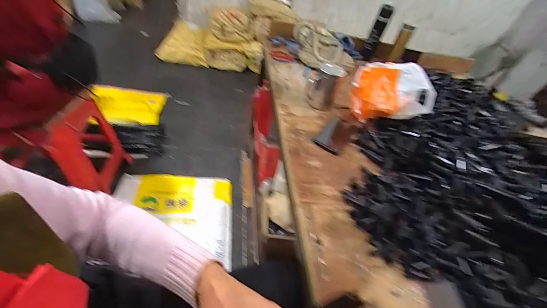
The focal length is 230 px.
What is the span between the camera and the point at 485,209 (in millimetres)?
457

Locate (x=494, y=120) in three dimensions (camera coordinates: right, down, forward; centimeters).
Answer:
(70.7, -10.8, 73.9)

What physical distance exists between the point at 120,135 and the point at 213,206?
713 mm

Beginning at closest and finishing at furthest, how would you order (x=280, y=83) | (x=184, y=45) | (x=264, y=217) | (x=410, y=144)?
(x=410, y=144)
(x=280, y=83)
(x=264, y=217)
(x=184, y=45)

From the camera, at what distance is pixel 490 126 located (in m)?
0.706

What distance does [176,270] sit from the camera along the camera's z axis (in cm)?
27.5

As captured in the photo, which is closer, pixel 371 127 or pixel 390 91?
pixel 390 91

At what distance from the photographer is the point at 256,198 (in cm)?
111.0

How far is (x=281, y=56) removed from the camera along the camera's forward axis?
3.185 ft

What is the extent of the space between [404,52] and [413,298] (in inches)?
45.26

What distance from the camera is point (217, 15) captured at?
2016 mm

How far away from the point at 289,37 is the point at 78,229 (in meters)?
1.015

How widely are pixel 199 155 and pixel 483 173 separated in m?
1.338

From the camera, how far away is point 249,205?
125.9 cm

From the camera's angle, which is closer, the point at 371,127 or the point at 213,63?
the point at 371,127

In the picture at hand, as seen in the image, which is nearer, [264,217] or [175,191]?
[264,217]

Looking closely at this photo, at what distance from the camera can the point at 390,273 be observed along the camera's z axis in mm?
380

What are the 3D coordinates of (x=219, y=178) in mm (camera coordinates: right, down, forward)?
(-313, 143, 1344)

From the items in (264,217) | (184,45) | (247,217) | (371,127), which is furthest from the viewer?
(184,45)

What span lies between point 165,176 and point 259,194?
0.548 meters

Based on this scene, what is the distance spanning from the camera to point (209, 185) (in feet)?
4.270

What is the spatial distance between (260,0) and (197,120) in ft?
3.866

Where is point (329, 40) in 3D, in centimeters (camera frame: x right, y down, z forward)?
(23.5, -47.5, 97.3)
